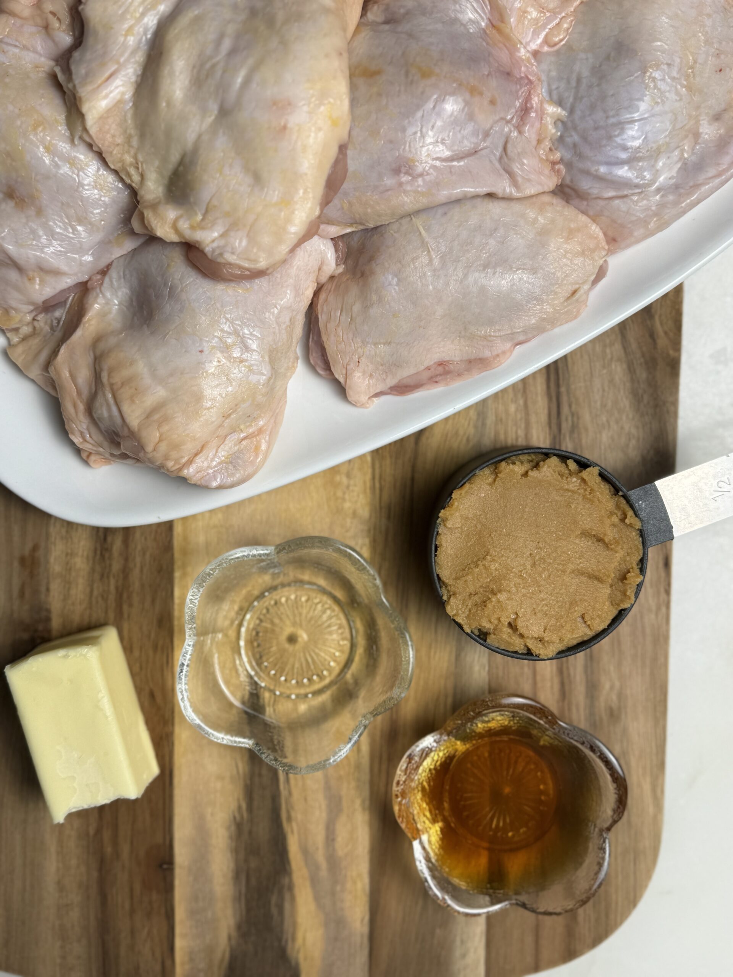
Estimate the actual length of the chicken skin at <452, 293>. (Unit: cm) A rough figure will do. Tell me briefly.

It's about 10 centimeters long.

Quick check: how far is the glass bowl with amber liquid at <510, 808> from the chicken skin at <452, 293>, in cm? A rough figure will do. Tell me briefly.

I'd say 20 centimeters.

I'm wondering whether the pale pink poultry meat at <179, 360> is less wide than 4 centimeters.

no

Tell me how wide the glass bowl with amber liquid at <510, 808> is. (Unit: cm) A rough figure will do. Tell me briefly.

About 8 centimeters across.

